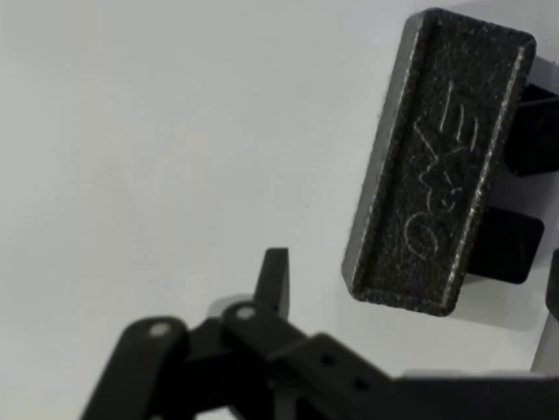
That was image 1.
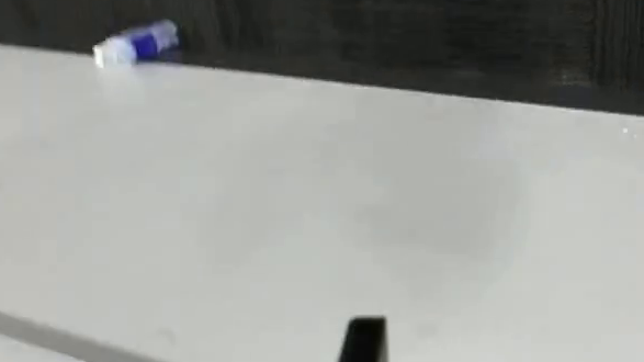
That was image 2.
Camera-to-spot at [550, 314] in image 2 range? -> 0.715 m
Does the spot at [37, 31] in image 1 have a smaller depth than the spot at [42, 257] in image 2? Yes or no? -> yes
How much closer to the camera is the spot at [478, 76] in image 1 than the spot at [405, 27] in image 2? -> 1.252 m
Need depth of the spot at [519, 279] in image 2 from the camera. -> 0.774 m
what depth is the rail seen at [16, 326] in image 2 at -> 0.862 m
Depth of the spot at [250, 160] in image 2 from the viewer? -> 1.128 m
